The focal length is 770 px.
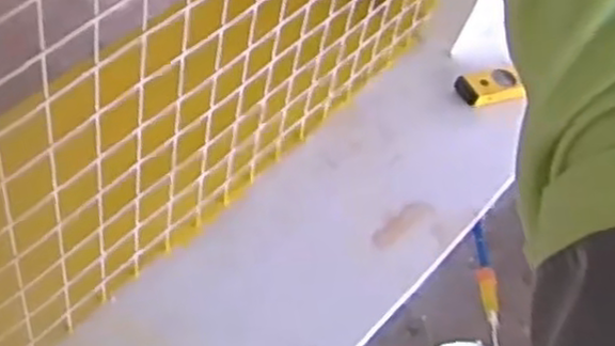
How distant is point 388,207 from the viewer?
110.5 cm

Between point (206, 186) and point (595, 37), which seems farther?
point (206, 186)

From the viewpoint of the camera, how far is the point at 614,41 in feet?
0.858

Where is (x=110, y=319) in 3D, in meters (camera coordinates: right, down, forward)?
(-0.233, 0.175, 0.882)

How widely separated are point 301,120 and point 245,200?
0.145m

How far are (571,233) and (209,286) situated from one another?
2.306 feet

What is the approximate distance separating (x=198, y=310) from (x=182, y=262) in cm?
6.8

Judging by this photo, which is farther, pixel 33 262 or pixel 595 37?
pixel 33 262

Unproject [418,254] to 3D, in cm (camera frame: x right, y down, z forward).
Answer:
(13.7, 10.8, 105.2)

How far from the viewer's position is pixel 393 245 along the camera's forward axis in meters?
1.061

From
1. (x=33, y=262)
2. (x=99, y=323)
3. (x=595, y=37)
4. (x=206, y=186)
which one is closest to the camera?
(x=595, y=37)

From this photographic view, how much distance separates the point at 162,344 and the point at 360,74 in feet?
1.710

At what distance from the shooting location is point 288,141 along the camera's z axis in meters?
1.096

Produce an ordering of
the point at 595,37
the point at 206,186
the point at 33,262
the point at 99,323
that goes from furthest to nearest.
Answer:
the point at 206,186, the point at 99,323, the point at 33,262, the point at 595,37

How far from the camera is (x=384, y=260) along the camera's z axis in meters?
1.040

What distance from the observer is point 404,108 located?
122.9 cm

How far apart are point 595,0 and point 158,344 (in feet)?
2.370

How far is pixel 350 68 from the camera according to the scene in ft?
3.786

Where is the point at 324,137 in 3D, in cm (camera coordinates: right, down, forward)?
(1.8, -5.1, 114.3)

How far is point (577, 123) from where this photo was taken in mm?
274

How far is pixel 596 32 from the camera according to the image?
264 mm

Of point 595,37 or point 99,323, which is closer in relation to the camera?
point 595,37

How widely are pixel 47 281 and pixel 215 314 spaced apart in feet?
0.800
